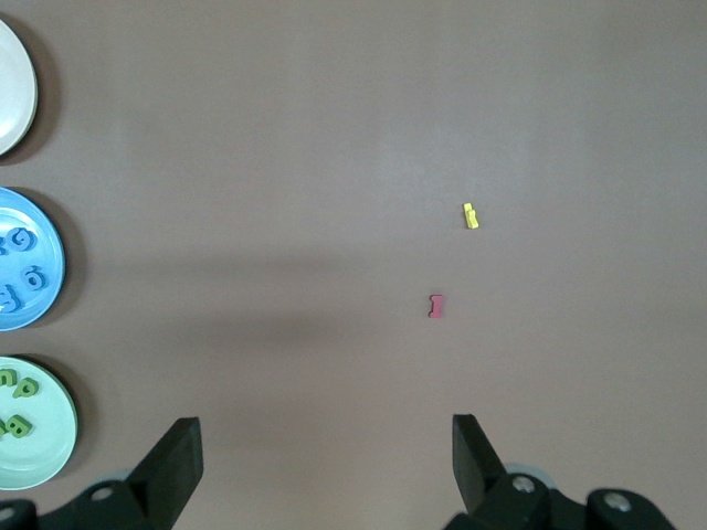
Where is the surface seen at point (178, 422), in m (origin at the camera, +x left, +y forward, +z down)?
(0.061, 0.145, 0.053)

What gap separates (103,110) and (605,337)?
2.472ft

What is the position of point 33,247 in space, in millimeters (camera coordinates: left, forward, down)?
(443, 582, -26)

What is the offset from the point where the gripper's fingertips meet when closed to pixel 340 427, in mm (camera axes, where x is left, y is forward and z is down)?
(11, 455, 174)

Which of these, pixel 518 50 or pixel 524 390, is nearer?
pixel 518 50

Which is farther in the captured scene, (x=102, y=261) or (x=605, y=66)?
(x=102, y=261)

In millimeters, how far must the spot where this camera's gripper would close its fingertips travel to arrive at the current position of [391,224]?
436

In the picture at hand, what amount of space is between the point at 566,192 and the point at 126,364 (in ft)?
2.164

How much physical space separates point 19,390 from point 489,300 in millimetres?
679

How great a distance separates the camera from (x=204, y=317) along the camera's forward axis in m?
0.600

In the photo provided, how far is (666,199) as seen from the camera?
568 millimetres

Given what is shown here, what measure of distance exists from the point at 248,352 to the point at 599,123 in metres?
0.568

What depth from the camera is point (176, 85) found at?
0.559 metres

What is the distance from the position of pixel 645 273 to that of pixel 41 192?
2.745 feet

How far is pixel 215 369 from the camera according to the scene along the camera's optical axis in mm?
610

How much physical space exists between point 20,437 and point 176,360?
259 millimetres

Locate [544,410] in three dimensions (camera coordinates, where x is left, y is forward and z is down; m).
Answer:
(-0.270, 0.610, 0.206)

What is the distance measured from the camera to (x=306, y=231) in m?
0.582

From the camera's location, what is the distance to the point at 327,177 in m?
0.572

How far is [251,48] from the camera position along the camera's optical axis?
0.551 m

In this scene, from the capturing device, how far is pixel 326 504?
63.5 centimetres

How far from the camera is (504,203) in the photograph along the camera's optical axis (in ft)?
1.882

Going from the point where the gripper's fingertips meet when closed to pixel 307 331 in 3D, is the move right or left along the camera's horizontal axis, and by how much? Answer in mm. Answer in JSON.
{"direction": "left", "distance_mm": 57}

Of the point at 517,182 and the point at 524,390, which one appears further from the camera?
the point at 524,390

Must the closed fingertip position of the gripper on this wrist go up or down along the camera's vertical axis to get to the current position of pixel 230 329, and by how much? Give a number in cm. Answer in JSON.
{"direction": "down", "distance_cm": 2.9}
